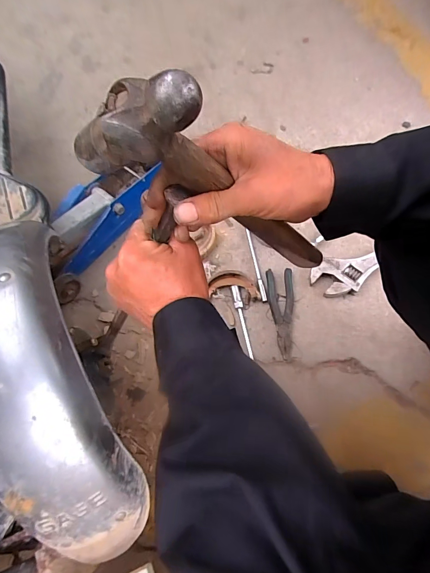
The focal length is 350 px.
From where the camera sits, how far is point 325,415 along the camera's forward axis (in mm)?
621

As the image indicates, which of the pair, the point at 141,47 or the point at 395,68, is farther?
the point at 141,47

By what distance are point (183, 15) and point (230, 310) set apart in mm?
981

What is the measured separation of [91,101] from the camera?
103.6 cm

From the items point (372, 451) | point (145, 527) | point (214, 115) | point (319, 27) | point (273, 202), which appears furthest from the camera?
point (319, 27)

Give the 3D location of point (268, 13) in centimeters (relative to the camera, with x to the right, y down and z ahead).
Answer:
(17.1, -86.5, 109.5)

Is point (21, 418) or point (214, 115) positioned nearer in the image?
point (21, 418)

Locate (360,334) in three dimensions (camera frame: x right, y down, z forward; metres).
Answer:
(0.273, 0.091, 0.649)

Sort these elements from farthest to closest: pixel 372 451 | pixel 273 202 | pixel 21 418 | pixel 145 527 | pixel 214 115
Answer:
pixel 214 115, pixel 372 451, pixel 145 527, pixel 21 418, pixel 273 202

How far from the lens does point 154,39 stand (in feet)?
3.575

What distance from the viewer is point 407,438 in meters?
0.603

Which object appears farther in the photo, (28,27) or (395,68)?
(28,27)

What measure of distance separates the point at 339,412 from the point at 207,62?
1034 mm

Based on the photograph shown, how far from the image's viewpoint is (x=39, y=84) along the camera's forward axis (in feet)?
3.388

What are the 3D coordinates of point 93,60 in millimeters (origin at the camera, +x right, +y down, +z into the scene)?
(-376, -698, 1069)

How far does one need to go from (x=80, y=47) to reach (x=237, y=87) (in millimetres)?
527

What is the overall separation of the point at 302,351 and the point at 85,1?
131.3cm

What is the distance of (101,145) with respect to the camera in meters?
0.226

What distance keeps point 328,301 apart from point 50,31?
1207 mm

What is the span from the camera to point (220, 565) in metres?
0.172

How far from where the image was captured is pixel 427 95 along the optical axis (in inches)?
37.85

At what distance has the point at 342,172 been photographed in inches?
10.17

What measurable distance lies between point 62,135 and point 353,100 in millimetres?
802
